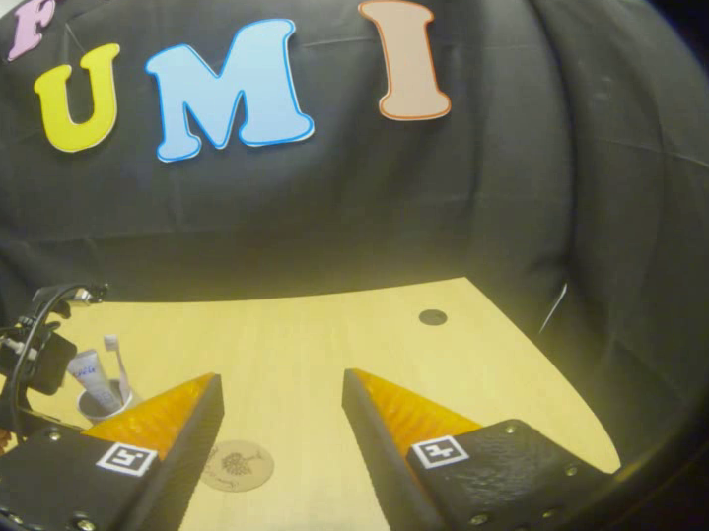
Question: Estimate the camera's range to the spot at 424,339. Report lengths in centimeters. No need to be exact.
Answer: 52 cm

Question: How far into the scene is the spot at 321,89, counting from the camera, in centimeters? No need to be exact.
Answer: 51 cm

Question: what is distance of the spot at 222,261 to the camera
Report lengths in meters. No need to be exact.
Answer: 0.66 m

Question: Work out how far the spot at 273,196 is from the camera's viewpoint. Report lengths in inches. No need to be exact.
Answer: 24 in

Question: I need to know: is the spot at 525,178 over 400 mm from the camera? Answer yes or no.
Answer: yes

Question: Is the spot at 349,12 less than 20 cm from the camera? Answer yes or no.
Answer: no

